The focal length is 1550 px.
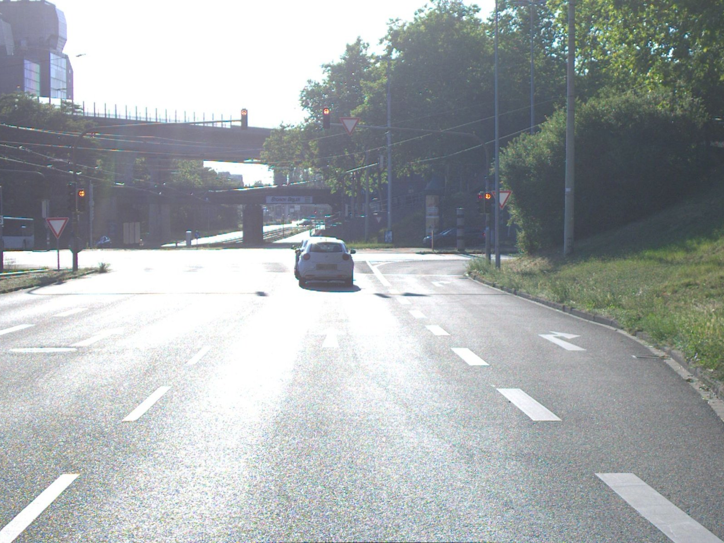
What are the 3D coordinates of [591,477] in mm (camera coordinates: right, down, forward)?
(1459, 1303, 9852)

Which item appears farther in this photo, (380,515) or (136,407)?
(136,407)

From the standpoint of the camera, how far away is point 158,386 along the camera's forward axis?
15.8 meters

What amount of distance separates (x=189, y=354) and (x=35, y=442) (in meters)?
8.42

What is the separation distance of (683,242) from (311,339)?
27298 mm

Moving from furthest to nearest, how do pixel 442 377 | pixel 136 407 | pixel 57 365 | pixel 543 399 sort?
pixel 57 365 → pixel 442 377 → pixel 543 399 → pixel 136 407

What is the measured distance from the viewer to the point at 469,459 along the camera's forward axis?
10695 millimetres

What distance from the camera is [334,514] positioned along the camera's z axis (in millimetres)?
8538

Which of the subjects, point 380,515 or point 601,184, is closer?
point 380,515

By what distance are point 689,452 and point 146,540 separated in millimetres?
4716

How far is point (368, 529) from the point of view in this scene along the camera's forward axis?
320 inches

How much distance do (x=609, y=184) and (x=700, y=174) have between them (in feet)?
11.7

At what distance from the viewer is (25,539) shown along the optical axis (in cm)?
786

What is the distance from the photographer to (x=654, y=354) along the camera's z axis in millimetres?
20604

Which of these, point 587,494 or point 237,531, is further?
point 587,494

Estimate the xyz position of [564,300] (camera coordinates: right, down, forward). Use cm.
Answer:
(481, 69, 3672)

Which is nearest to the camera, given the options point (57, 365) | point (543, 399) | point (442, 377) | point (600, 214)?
point (543, 399)

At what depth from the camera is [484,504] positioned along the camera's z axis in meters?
8.91

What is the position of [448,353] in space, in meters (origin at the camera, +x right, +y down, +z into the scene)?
(1.13, 1.07, 20.38)

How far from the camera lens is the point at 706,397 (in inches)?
596

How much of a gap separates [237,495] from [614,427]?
4403mm

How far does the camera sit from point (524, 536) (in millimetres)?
8055

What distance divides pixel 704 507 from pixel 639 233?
1888 inches
